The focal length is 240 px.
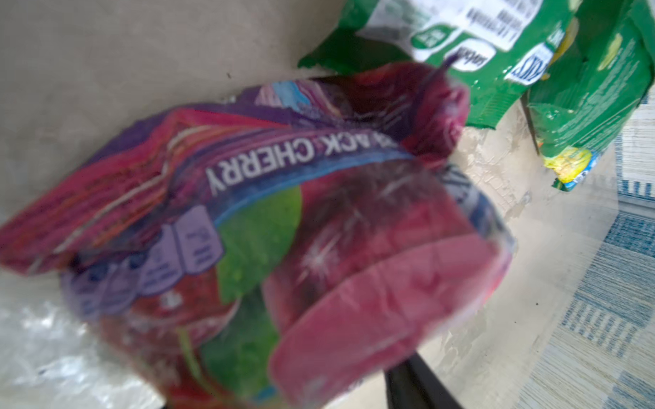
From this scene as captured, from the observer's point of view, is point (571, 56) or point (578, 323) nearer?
point (571, 56)

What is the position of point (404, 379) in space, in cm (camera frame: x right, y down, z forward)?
(2.2, 4.7, 7.3)

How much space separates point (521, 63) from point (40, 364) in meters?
0.188

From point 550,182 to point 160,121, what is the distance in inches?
12.60

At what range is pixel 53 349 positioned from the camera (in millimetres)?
63

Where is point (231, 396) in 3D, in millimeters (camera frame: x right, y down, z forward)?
(-18, 33, 44)

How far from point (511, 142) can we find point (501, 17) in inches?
5.24

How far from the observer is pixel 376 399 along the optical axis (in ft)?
0.601

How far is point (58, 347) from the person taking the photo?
0.209 ft

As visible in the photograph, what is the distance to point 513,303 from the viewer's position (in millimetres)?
310

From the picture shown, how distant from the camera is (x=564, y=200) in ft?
0.964

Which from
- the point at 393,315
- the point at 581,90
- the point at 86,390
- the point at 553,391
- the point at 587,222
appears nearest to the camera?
the point at 393,315

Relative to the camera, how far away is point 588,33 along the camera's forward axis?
4.95 inches

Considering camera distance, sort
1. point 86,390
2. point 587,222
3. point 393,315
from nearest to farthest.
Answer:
point 393,315 < point 86,390 < point 587,222

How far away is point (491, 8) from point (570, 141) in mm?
167

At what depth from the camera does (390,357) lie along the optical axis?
0.161ft

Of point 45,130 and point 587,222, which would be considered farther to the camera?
point 587,222

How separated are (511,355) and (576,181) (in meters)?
0.310

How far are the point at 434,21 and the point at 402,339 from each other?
7.1cm

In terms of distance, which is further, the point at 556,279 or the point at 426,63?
the point at 556,279

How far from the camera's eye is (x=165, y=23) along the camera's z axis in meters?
0.056

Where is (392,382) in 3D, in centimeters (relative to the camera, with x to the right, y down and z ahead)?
(2.1, 5.5, 8.3)

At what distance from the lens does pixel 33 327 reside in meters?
0.059
